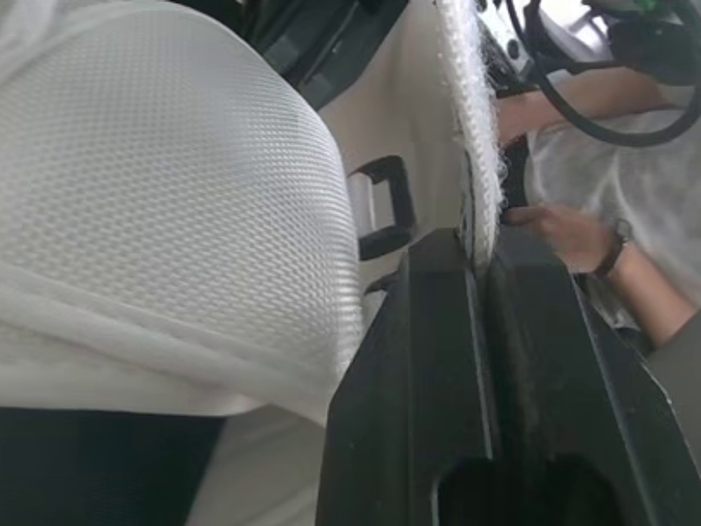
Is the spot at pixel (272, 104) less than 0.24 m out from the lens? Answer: yep
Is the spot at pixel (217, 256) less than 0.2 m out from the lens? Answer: yep
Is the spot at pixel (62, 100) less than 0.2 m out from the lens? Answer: yep
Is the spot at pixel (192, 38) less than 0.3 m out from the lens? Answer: yep
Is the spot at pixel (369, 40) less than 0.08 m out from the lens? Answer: nope
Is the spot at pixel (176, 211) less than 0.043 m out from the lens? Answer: nope
